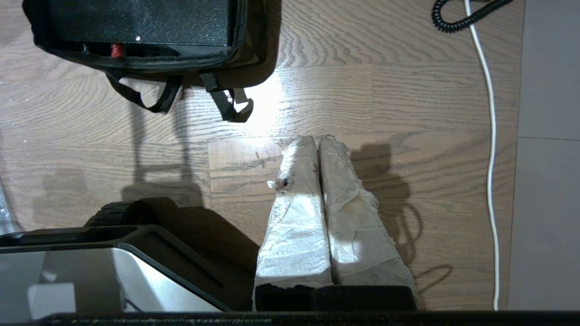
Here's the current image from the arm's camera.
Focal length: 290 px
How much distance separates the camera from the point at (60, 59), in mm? It's about 573 mm away.
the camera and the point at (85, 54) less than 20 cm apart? No
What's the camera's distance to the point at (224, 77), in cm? Roughly 56.9 cm.
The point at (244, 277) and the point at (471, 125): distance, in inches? It comes to 20.4 in.
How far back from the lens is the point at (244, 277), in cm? I'd estimate 51.8 cm.
